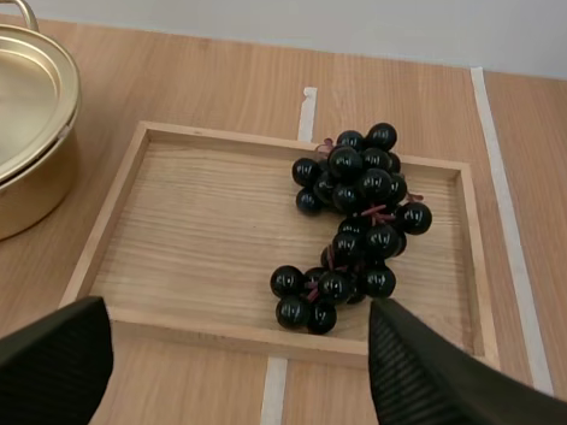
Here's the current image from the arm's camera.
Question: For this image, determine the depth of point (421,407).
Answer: 3 inches

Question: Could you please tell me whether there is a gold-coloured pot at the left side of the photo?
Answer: Yes, there is.

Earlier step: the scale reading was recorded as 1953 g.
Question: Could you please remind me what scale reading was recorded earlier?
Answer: 1953 g

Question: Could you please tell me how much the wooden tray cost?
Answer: I'm sorry, but I can't tell the tray's price from the photo.

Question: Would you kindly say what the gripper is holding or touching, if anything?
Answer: The gripper doesn't appear to be holding or touching anything.

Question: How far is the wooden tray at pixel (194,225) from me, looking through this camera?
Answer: 13 inches

